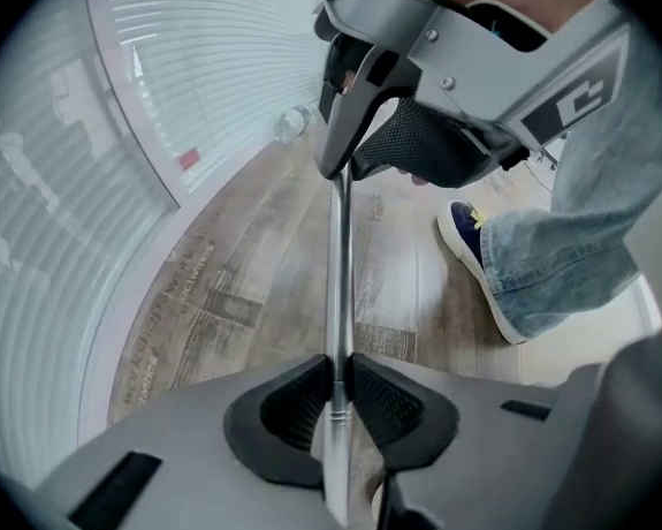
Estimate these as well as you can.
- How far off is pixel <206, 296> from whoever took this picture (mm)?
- About 215 mm from the camera.
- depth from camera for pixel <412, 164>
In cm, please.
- Approximately 10.0 cm.
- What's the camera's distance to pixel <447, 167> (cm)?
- Approximately 8.5 cm.
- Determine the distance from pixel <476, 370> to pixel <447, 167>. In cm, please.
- The distance is about 24.2 cm.
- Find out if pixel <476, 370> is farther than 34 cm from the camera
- No.
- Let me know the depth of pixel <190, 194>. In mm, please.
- I'd say 274 mm.
